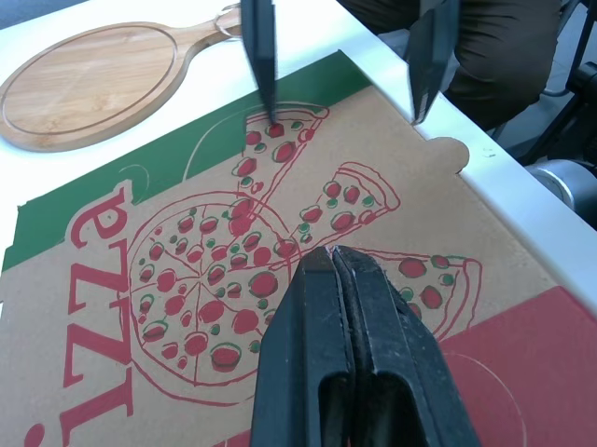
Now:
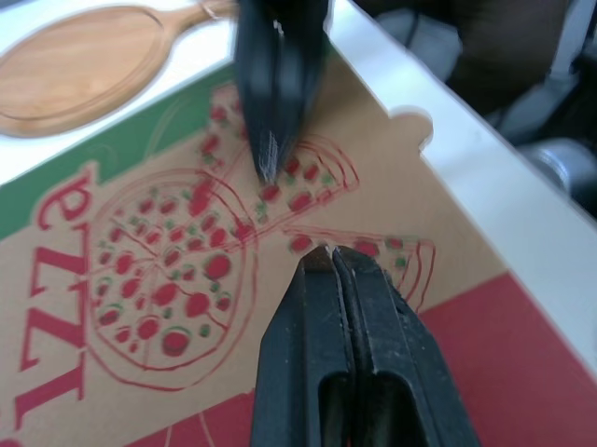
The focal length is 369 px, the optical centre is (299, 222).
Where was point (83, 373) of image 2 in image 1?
[131, 389]
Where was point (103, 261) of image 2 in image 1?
[143, 278]
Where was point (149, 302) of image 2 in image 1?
[195, 318]
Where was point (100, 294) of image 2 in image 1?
[143, 311]
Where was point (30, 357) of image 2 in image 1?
[73, 373]
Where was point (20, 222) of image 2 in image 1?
[54, 238]
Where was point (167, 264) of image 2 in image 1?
[211, 281]
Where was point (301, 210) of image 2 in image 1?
[345, 231]
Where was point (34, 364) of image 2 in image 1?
[79, 380]
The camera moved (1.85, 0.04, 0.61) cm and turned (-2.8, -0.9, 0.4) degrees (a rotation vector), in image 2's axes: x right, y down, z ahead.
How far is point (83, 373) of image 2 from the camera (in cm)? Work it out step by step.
Same point in image 1: (131, 389)
Lens distortion: small
Without the rotation = (131, 389) rotated by (2.8, 0.9, -0.4) degrees = (142, 368)
Disparity in x = 142 - 83 = 59 px
Pixels from centre = 142 - 299 = -157 px
Depth = (focal length * move right - pixels from centre * move ahead) / disparity = (369 * 1.85 - (-157) * 0.61) / 59 = (682.65 - (-95.77)) / 59 = 778.42 / 59 = 13.2 cm
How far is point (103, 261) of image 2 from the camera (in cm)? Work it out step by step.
Same point in image 1: (143, 278)
Lens distortion: small
Without the rotation = (143, 278) rotated by (2.8, 0.9, -0.4) degrees = (151, 260)
Disparity in x = 151 - 103 = 48 px
Pixels from centre = 151 - 299 = -148 px
Depth = (focal length * move right - pixels from centre * move ahead) / disparity = (369 * 1.85 - (-148) * 0.61) / 48 = (682.65 - (-90.28)) / 48 = 772.93 / 48 = 16.1 cm
